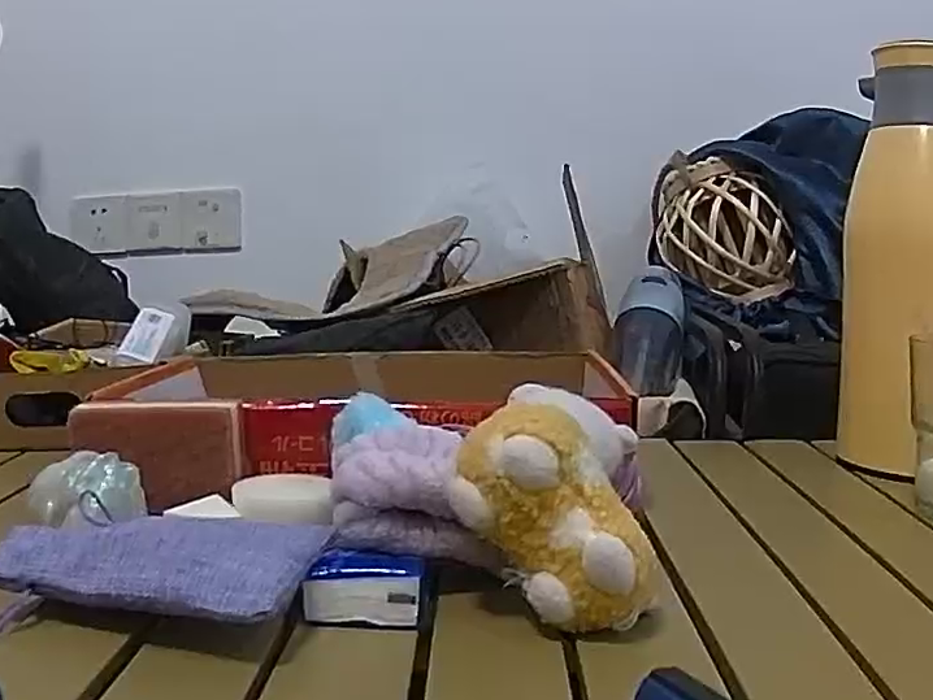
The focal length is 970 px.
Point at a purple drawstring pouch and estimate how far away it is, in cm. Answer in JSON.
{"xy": [185, 568], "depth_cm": 37.8}
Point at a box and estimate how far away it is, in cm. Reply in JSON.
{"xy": [199, 421], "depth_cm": 52.9}
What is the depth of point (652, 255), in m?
1.203
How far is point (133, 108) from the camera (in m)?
1.315
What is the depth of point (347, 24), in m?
1.245
